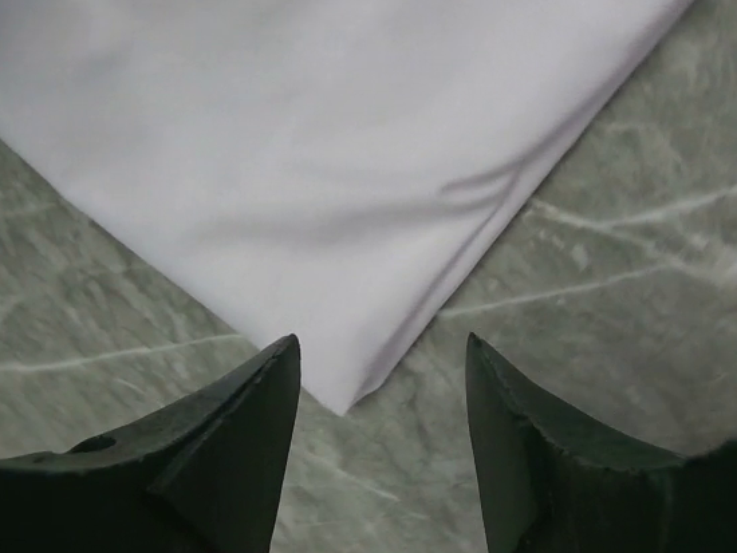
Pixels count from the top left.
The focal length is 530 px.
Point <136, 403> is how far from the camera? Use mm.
Estimated at 268 millimeters.
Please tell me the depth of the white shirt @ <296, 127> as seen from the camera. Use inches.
About 7.9 inches from the camera.
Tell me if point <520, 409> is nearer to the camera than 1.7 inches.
No.
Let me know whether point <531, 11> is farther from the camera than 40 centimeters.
No.
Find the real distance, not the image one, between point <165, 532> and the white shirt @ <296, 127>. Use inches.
Estimated: 6.3 inches.
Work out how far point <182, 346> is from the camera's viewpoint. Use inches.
9.9 inches.
